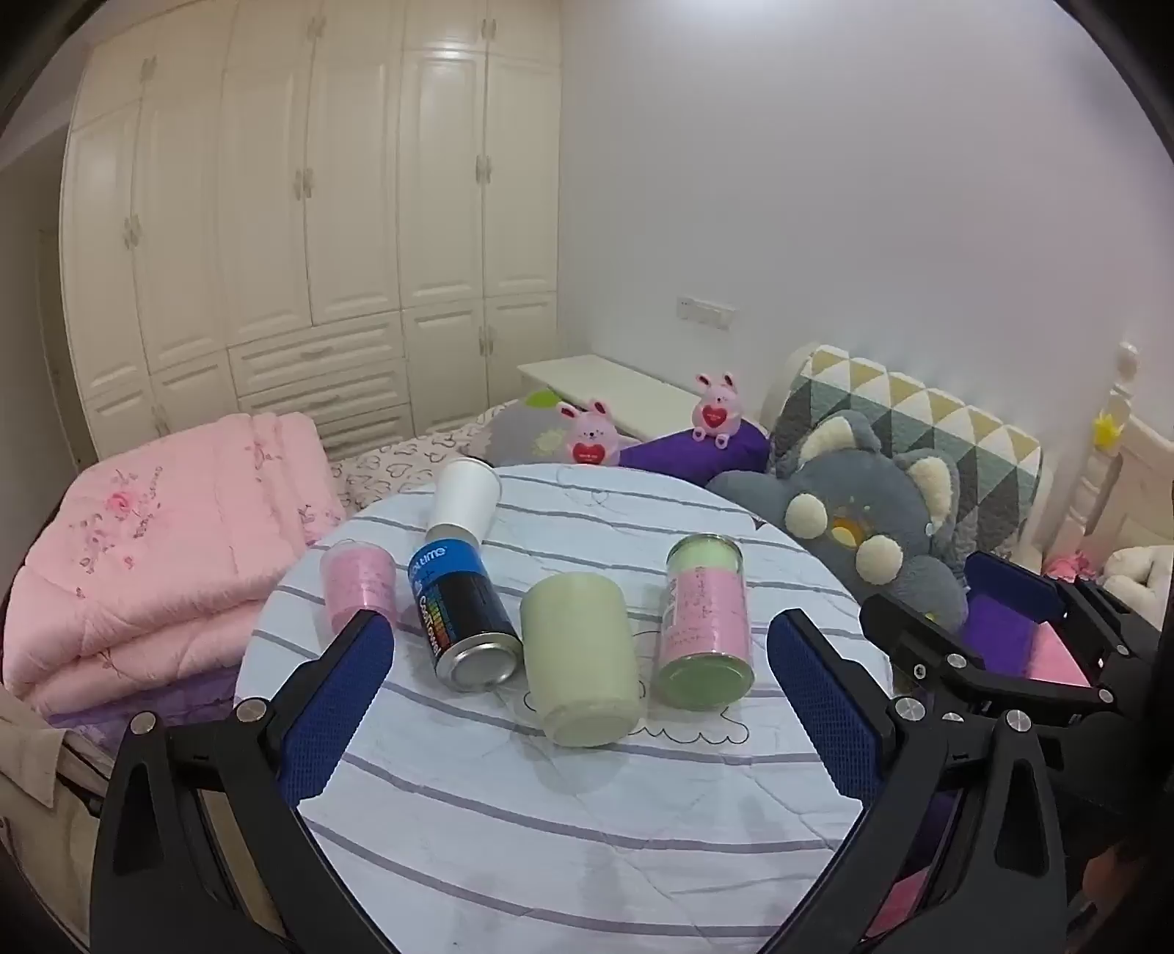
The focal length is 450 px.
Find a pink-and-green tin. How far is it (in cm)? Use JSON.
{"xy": [706, 624], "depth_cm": 27.9}
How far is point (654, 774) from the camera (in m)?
0.24
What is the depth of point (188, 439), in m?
0.99
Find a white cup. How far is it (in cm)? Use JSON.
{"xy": [464, 500], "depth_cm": 41.6}
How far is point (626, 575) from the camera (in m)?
0.41
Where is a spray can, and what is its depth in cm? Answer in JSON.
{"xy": [467, 613], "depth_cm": 29.1}
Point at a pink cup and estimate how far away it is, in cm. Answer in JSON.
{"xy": [358, 584], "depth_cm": 31.4}
